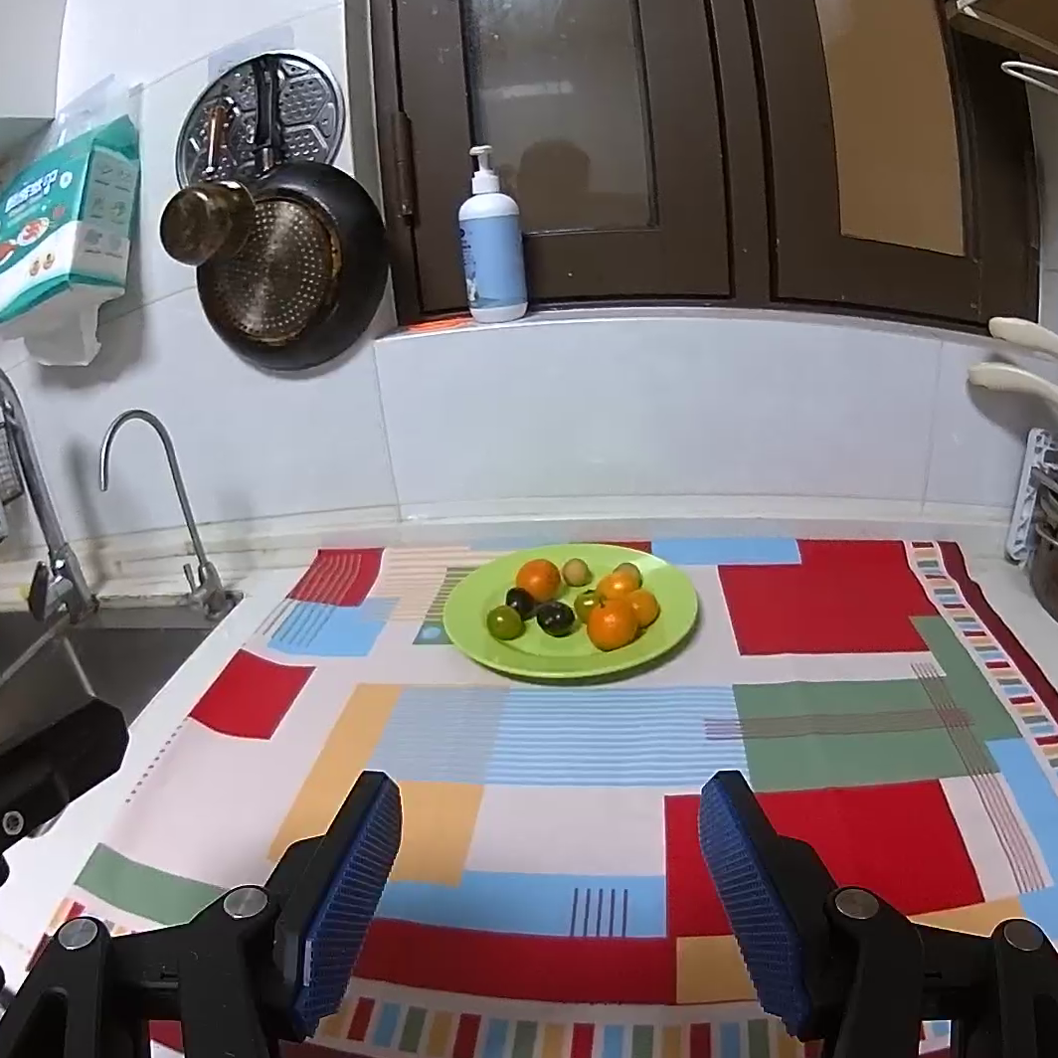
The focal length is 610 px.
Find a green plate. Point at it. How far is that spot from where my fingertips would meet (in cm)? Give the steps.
Where the fingertips would meet: at (555, 785), depth: about 12.9 cm
Green plate: at (532, 653), depth: about 48.7 cm
Ahead = object depth - fingertip depth = 48.7 - 12.9 = 35.8 cm
Right of the fingertips: about -1.5 cm
Down from the fingertips: about -0.7 cm
Distance = sqrt(ahead^2 + right^2 + down^2) = sqrt(35.8^2 + (-1.5)^2 + (-0.7)^2) = 35.8 cm
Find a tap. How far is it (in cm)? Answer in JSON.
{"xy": [57, 582], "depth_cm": 62.9}
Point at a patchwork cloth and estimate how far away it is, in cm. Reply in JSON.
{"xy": [549, 980], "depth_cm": 26.1}
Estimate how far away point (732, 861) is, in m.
0.094
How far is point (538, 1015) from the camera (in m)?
0.245
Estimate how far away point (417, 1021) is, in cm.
24.3
